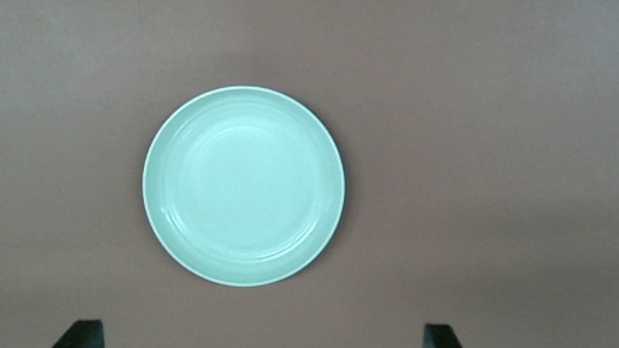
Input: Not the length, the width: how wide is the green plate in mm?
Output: About 201 millimeters
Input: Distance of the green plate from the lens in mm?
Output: About 552 millimeters
